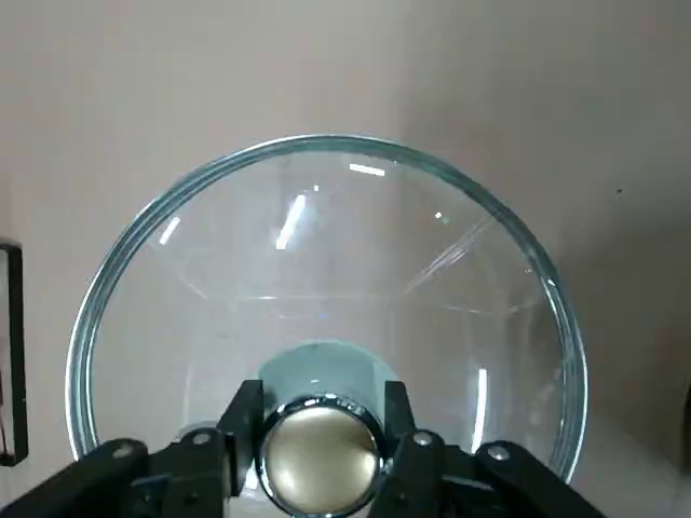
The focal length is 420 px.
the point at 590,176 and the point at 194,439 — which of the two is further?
the point at 590,176

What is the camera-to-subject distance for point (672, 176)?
1.105 feet

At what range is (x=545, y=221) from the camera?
351mm

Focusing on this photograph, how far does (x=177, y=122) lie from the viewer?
36.2 centimetres

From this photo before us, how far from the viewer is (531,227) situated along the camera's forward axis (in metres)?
0.353

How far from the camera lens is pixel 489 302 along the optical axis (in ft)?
1.164

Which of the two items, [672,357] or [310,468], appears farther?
[672,357]

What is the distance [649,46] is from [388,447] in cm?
37.1

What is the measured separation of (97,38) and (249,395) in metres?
0.371

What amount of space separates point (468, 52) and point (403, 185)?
11.8 cm

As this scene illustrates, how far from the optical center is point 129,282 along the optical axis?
0.290 meters

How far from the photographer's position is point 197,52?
1.150 ft

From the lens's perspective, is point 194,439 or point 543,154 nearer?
point 194,439

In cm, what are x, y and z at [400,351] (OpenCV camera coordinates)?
(4.6, 7.5, 36.6)

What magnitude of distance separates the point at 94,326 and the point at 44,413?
0.327m

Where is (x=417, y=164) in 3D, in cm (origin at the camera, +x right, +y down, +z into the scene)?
(3.3, -4.8, 19.8)

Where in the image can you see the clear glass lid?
(324, 249)

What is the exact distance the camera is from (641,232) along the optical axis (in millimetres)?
346
